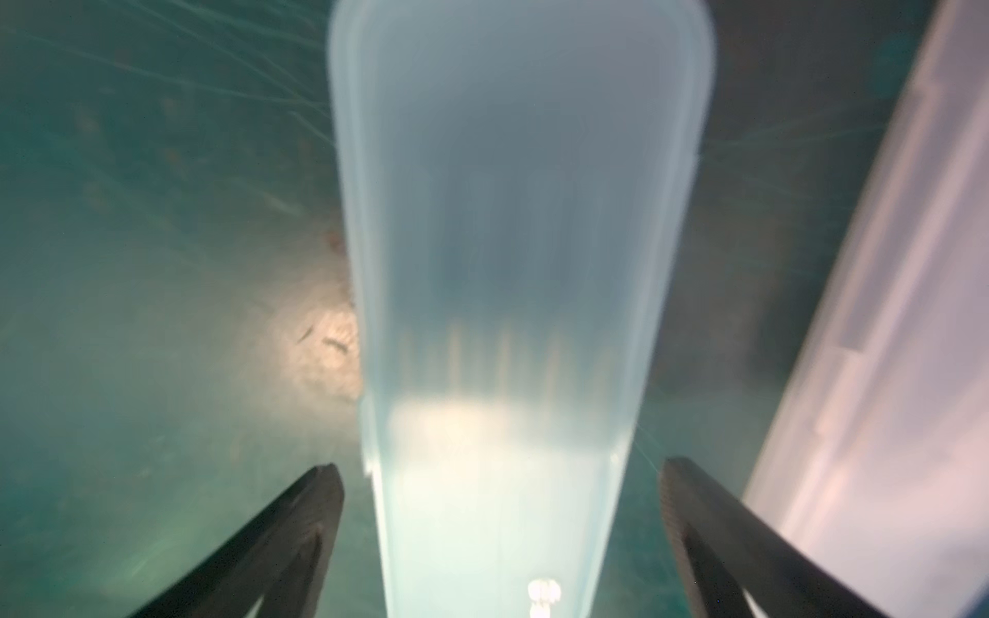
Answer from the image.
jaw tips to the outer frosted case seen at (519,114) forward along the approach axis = 29 mm.
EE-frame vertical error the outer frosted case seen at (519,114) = 87 mm up.
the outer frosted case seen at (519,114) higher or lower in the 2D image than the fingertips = Higher.
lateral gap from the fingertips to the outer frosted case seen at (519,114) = 5 mm to the right.
